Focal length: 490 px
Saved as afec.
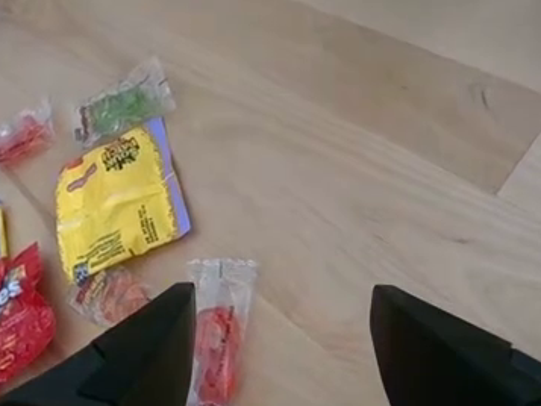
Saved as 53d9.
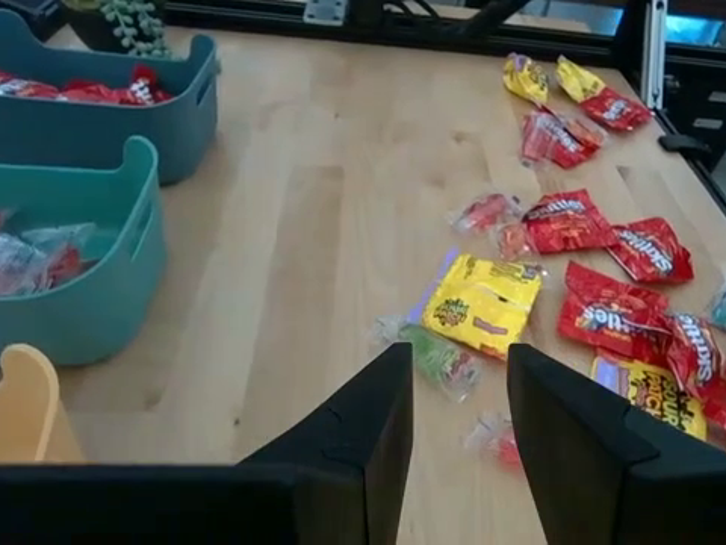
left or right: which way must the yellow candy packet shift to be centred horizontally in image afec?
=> Right
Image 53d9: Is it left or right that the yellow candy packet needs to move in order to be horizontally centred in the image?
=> Left
